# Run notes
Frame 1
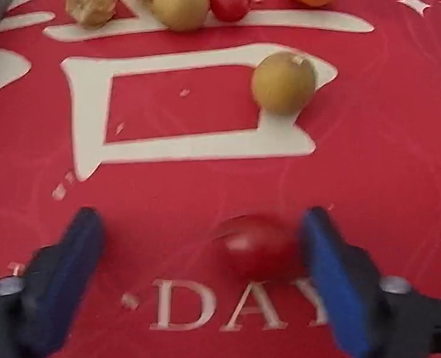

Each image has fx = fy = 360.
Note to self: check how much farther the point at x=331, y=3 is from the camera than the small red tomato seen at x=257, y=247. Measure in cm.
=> 8.1 centimetres.
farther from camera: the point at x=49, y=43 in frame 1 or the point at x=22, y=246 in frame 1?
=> The point at x=49, y=43 in frame 1.
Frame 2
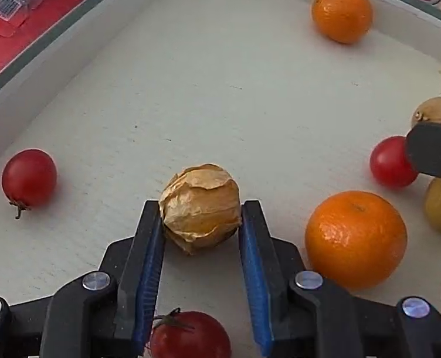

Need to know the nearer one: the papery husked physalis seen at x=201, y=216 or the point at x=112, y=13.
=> The papery husked physalis seen at x=201, y=216.
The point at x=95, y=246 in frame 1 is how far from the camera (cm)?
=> 10.9 centimetres.
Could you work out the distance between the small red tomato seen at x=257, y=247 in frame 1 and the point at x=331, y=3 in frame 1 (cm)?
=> 15.8 centimetres.
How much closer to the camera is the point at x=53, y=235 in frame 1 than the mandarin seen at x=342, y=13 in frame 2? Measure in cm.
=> 5.6 centimetres.
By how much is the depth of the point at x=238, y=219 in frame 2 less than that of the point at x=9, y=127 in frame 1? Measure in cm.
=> 2.8 centimetres.
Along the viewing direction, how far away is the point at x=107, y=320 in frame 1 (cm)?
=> 10.9 centimetres.
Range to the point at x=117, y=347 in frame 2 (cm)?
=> 6.9 centimetres.
